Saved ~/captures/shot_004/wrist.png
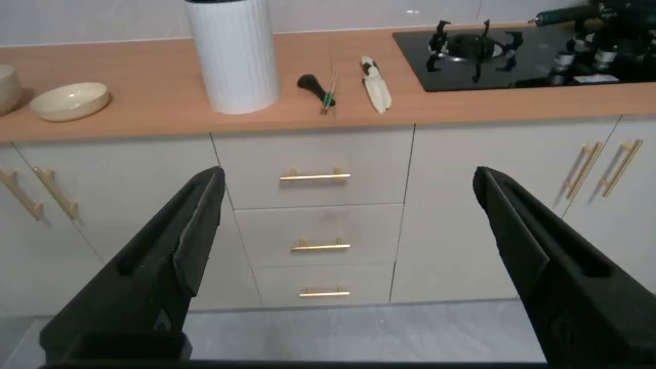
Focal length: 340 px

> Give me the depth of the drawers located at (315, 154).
The depth is 0.672 m.
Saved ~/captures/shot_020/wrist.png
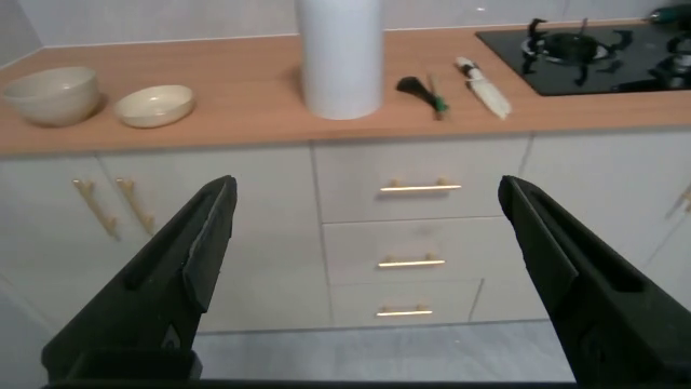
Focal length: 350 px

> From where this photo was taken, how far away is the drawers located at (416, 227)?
It's roughly 0.773 m from the lens.
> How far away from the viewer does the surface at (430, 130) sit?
I'd say 0.598 m.
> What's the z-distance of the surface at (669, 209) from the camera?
That's 0.768 m.
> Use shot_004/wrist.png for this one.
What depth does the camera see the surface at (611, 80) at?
Estimated at 0.682 m.
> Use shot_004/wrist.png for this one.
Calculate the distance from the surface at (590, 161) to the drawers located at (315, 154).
Best guess: 0.570 m.
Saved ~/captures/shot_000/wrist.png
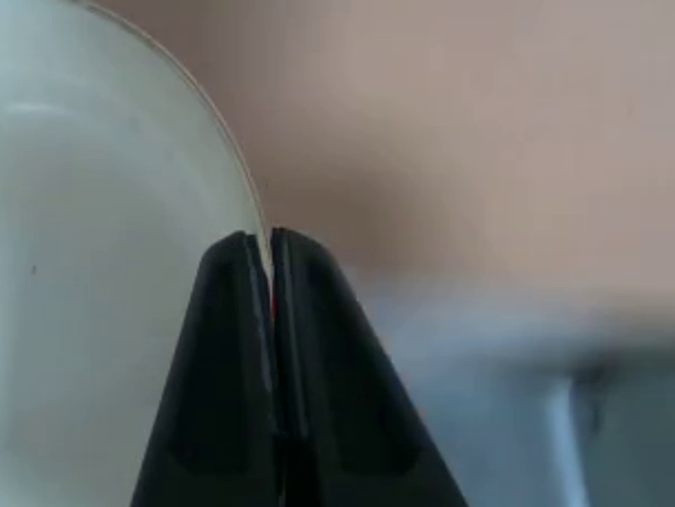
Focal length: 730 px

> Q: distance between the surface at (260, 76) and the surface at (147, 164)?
approx 0.090 m
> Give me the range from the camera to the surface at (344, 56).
The depth is 0.236 m.
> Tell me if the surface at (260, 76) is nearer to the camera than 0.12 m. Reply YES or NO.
NO
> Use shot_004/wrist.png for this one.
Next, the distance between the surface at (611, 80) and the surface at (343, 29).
Somewhere around 0.703 m.
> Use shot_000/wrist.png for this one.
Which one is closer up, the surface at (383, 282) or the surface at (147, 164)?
The surface at (147, 164).
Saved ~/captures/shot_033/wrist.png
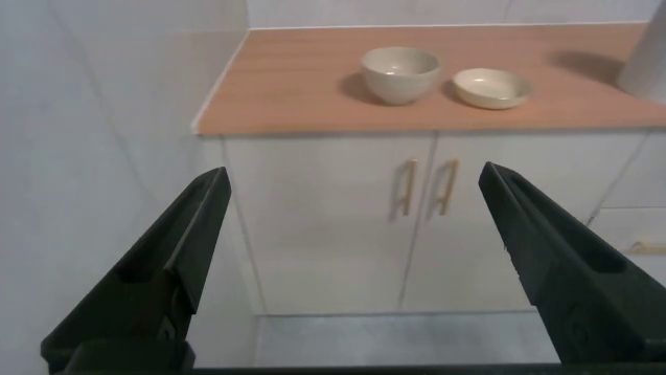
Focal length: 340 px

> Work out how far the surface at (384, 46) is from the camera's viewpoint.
About 0.890 m from the camera.
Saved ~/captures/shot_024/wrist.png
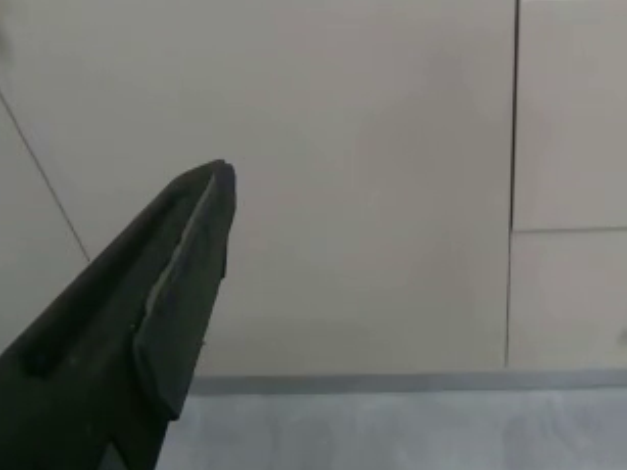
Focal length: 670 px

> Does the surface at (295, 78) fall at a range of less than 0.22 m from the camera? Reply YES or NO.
NO
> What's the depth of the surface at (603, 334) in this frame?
0.672 m.
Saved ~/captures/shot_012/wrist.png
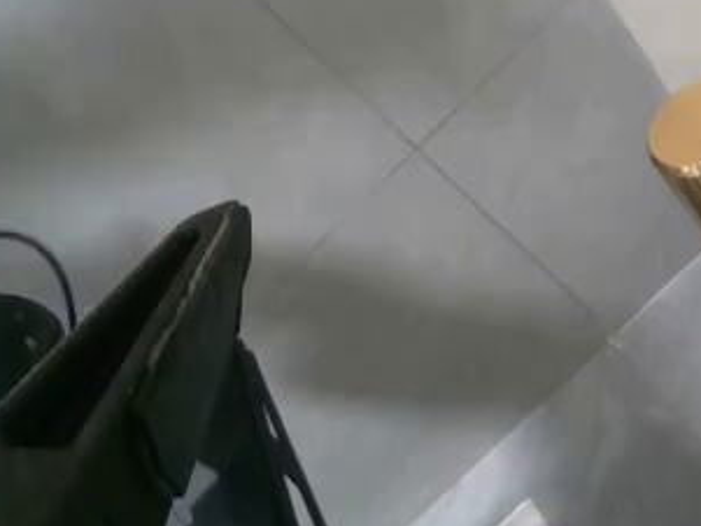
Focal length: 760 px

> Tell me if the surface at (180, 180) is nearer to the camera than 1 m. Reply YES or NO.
YES
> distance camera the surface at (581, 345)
0.876 m.
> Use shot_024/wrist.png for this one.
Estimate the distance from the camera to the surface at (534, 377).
About 0.803 m.
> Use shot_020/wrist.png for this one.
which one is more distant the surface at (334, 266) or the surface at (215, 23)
The surface at (215, 23) is further away.
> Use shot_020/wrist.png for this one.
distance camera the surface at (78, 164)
About 0.635 m from the camera.
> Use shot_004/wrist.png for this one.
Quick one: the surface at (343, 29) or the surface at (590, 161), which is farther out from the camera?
The surface at (343, 29), I'd say.
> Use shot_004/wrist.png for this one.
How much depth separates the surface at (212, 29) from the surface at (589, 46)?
The surface at (589, 46) is farther by 0.229 m.
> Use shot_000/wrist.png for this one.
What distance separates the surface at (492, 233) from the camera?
0.214 m from the camera.
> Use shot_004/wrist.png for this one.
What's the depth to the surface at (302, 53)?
The camera is 0.865 m from the surface at (302, 53).
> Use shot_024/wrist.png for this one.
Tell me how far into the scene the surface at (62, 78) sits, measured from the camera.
About 0.538 m from the camera.
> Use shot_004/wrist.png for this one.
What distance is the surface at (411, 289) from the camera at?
I'd estimate 1.036 m.
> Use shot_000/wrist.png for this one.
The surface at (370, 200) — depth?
The camera is 0.220 m from the surface at (370, 200).
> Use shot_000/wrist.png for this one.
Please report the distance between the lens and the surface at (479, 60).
It's roughly 0.232 m from the lens.
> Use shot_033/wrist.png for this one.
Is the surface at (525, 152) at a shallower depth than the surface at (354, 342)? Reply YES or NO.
YES
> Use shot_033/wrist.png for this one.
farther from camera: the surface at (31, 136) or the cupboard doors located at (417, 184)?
The cupboard doors located at (417, 184), by depth.
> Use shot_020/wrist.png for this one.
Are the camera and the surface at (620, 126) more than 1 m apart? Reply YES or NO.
NO
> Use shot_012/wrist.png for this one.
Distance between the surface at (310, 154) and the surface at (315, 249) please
I get 0.103 m.
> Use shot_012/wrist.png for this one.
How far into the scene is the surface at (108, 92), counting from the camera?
It's roughly 0.582 m from the lens.
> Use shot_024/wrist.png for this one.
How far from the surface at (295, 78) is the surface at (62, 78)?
roughly 0.176 m
